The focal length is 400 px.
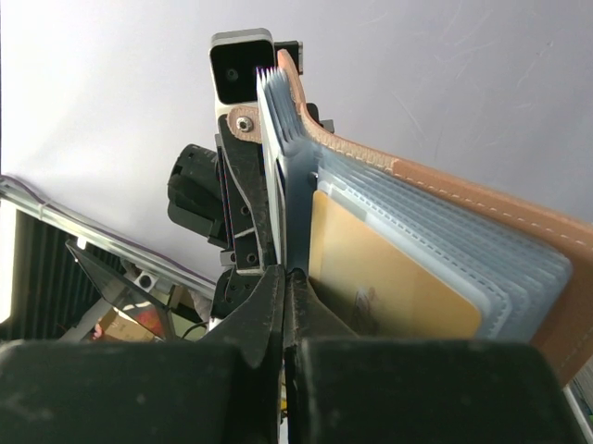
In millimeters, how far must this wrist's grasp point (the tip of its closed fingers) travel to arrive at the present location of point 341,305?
26

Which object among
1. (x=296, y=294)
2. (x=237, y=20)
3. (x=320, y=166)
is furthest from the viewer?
(x=237, y=20)

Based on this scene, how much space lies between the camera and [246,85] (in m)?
0.266

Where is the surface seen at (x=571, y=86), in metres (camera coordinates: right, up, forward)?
(0.359, 0.178, 0.526)

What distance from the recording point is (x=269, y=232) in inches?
7.71

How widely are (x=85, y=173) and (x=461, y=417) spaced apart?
2.678ft

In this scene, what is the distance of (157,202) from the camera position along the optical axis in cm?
73.3

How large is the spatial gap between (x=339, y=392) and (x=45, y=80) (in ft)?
2.598

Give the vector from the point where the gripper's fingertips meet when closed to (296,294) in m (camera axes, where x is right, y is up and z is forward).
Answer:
(0.005, 0.000, -0.038)

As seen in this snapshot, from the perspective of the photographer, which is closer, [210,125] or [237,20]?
[237,20]

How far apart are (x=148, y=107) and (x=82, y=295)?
406.7cm

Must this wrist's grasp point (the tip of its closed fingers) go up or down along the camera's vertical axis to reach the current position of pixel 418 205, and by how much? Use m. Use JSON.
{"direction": "up", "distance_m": 0.024}

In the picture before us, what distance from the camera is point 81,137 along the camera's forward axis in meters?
0.696

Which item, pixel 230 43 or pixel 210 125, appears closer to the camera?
pixel 230 43

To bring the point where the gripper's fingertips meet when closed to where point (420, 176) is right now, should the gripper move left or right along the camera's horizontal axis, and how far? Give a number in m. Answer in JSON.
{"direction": "right", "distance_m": 0.039}

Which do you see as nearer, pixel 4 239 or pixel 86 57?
pixel 86 57

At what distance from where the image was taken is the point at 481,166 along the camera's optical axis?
599 mm

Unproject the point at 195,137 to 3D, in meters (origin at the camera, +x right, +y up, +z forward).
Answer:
(-0.165, 0.139, 0.657)

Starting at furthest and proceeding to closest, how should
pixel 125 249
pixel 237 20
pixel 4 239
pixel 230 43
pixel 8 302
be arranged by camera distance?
pixel 8 302 > pixel 4 239 > pixel 125 249 > pixel 237 20 > pixel 230 43

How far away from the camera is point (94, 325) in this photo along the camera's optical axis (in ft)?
13.673

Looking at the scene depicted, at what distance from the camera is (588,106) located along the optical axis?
1.747 ft

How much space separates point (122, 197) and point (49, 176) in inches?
5.93

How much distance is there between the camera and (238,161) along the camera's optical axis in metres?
0.228

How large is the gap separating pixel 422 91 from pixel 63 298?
4.133 meters

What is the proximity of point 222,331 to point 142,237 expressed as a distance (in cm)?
75.3

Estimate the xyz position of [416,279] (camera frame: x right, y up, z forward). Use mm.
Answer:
(30, -14, 99)

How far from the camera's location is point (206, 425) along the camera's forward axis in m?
0.031
